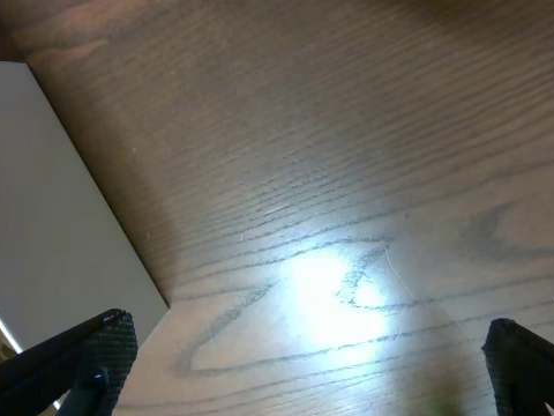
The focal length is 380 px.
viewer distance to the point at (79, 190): 24.2 centimeters
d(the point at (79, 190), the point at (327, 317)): 18.2 centimeters
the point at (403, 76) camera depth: 20.6 centimeters
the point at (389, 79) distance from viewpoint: 20.8 centimeters
